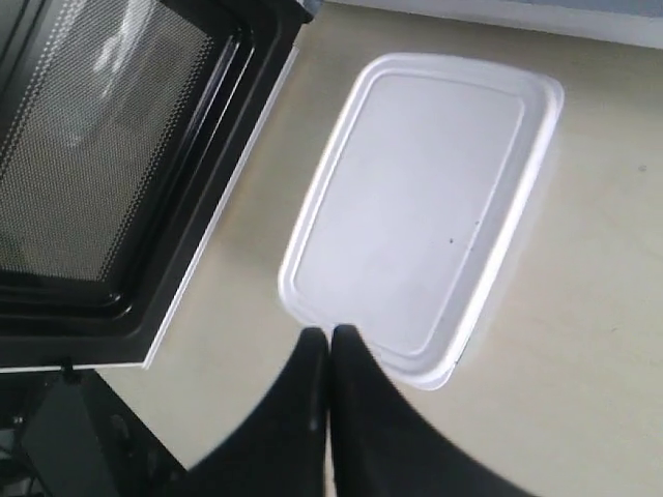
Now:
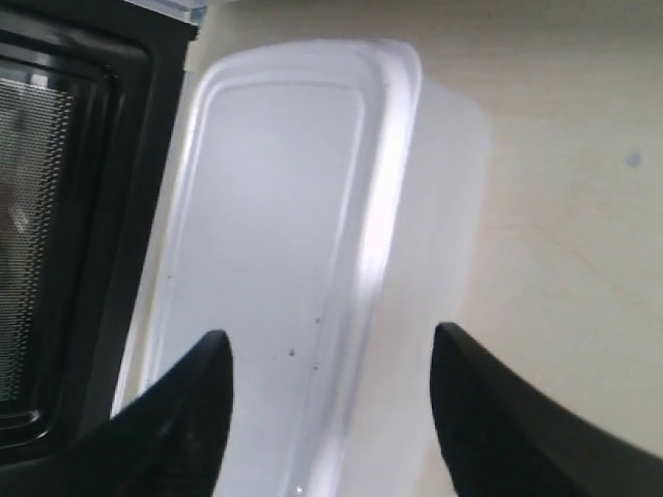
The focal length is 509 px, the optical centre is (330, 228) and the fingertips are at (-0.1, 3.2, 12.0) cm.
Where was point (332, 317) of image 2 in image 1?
[489, 221]
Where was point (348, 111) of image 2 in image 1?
[512, 109]
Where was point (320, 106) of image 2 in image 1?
[487, 101]
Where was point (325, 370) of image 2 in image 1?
[479, 252]
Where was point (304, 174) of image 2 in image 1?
[469, 139]
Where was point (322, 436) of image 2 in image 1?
[472, 290]
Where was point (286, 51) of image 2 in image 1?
[459, 62]
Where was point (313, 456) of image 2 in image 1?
[464, 300]
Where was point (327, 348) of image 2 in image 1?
[483, 239]
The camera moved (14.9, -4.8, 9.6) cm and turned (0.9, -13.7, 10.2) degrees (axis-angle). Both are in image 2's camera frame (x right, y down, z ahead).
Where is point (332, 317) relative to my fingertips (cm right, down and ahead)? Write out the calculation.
Same point in image 1: (489, 221)
Lens distortion: small
Corrected for the turn = (489, 221) rotated by (-0.9, 13.7, -10.2) degrees = (632, 186)
Disparity in x = 632 - 332 = 300 px
Pixels from centre = 632 - 330 = 302 px
Depth = (focal length · move right - pixels from centre · move ahead) / disparity = (509 · 14.9 - 302 · 9.6) / 300 = (7584.1 - 2899.2) / 300 = 4684.9 / 300 = 15.6 cm
Right of the camera = (x - centre x) · depth / focal length = (332 - 330) · 15.6 / 509 = 0.1 cm
Down from the camera = (y - centre y) · depth / focal length = (317 - 228) · 15.6 / 509 = 2.7 cm
From the fingertips = (right, down, depth) - fingertips = (0.1, 2.7, 15.6) - (-0.1, 3.2, 12.0) = (0.2, -0.5, 3.6) cm
Between the fingers? no
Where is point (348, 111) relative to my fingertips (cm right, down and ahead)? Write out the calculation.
Same point in image 1: (512, 109)
Lens distortion: small
Corrected for the turn = (512, 109) rotated by (-0.9, 13.7, -10.2) degrees = (636, 58)
Disparity in x = 636 - 348 = 288 px
Pixels from centre = 636 - 330 = 306 px
Depth = (focal length · move right - pixels from centre · move ahead) / disparity = (509 · 14.9 - 306 · 9.6) / 288 = (7584.1 - 2937.6) / 288 = 4646.5 / 288 = 16.1 cm
Right of the camera = (x - centre x) · depth / focal length = (348 - 330) · 16.1 / 509 = 0.6 cm
Down from the camera = (y - centre y) · depth / focal length = (111 - 228) · 16.1 / 509 = -3.7 cm
From the fingertips = (right, down, depth) - fingertips = (0.6, -3.7, 16.1) - (-0.1, 3.2, 12.0) = (0.7, -6.9, 4.1) cm
Between the fingers? no
